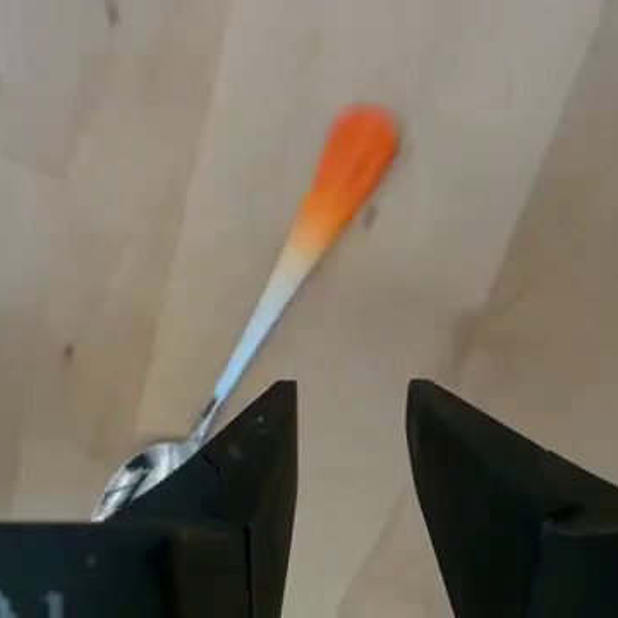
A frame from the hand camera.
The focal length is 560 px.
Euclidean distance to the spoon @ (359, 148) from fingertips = 71 mm
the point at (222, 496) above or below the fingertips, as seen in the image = below
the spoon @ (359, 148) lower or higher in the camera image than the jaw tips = higher
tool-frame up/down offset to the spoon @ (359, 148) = up 47 mm
